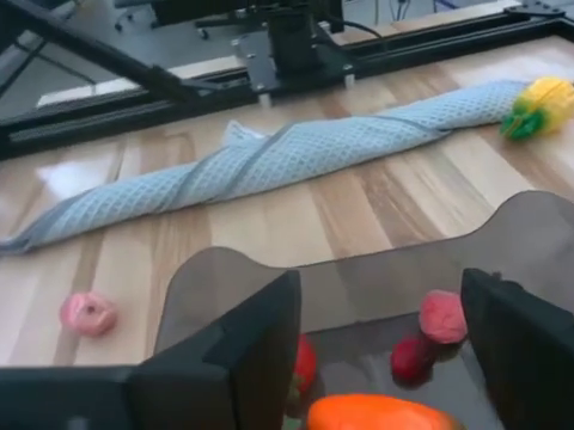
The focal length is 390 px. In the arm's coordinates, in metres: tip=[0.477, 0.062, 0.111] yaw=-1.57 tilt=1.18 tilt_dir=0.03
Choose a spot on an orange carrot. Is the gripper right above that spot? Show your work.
Orange carrot: at (346, 411)
Going straight down, the gripper lands at: (385, 407)
Gap right in the picture ≈ -0.017 m
Gap up in the picture ≈ -0.001 m
Picture right, in the arm's axes = (cos(yaw), sin(yaw)) = (cos(-1.57), sin(-1.57)) = (0.001, -1.000)
Picture up, in the arm's axes = (-sin(yaw), cos(yaw)) = (1.000, 0.001)
Move = gap right × picture right + gap up × picture up = -0.017 × (0.001, -1.000) + (-0.001) × (1.000, 0.001) = (-0.001, 0.017) m
New position = tip + move = (0.477, 0.062) + (-0.001, 0.017) = (0.476, 0.079) m
Length of the move = √((-0.001)² + 0.017²) = 0.017 m
Lined up (within 0.02 m)? 0.017 < 0.02, so yes
